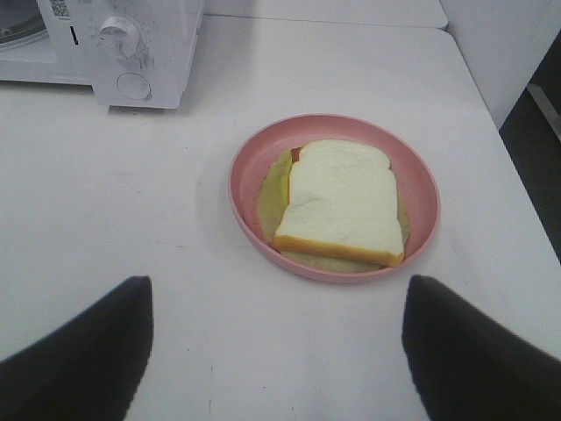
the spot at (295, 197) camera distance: 394 millimeters
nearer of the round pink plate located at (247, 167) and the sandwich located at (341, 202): the sandwich
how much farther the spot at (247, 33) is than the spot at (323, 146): 222 millimeters
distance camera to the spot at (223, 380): 339 millimeters
